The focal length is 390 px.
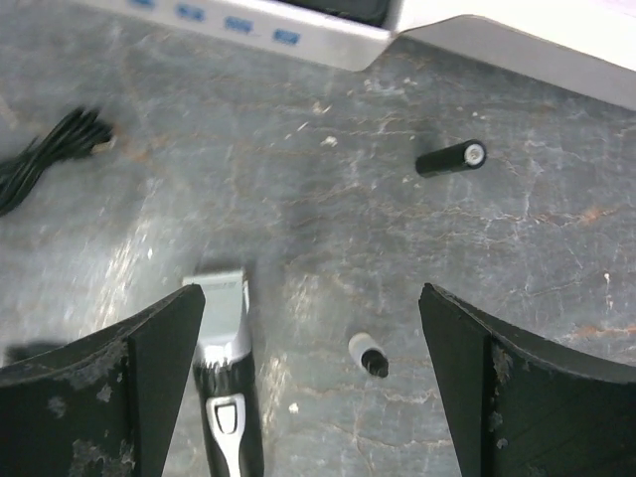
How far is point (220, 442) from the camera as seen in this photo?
0.818 ft

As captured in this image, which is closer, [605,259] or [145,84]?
[145,84]

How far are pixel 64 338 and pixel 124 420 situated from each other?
8.73 inches

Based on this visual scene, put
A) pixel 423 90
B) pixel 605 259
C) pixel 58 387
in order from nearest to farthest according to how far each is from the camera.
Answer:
pixel 58 387 → pixel 423 90 → pixel 605 259

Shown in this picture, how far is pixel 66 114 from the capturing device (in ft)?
0.842

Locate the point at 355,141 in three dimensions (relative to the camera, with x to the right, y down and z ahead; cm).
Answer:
(2.9, -7.3, 28.9)

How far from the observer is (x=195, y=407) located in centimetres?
28.5

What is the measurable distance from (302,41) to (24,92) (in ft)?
0.608

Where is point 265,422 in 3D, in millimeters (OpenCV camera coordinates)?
(-38, 140, 294)

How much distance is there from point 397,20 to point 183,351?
21.5 centimetres

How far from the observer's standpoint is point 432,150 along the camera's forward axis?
0.983 ft

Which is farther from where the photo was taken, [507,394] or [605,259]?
[605,259]

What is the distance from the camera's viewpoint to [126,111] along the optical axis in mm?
263

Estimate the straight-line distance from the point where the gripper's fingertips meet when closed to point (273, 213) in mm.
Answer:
143

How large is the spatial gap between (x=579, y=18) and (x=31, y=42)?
1.062 feet

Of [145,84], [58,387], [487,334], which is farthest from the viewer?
[145,84]

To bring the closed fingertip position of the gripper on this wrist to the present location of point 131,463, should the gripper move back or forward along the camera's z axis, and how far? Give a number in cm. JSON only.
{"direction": "back", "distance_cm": 5.6}

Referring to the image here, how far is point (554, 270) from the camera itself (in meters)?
0.324

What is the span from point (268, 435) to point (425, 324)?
0.207 m

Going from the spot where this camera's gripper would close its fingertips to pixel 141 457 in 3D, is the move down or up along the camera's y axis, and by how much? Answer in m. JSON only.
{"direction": "down", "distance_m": 0.035}

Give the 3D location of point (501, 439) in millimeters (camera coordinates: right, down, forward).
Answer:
(42, 45, 87)

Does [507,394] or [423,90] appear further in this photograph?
[423,90]

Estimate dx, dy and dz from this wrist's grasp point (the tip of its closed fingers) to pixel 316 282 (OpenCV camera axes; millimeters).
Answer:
(2, 12, 144)

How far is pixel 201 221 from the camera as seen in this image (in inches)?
10.86

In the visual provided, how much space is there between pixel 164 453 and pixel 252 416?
15.4cm

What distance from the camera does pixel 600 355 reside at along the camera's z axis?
33.8 cm

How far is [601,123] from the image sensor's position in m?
0.321
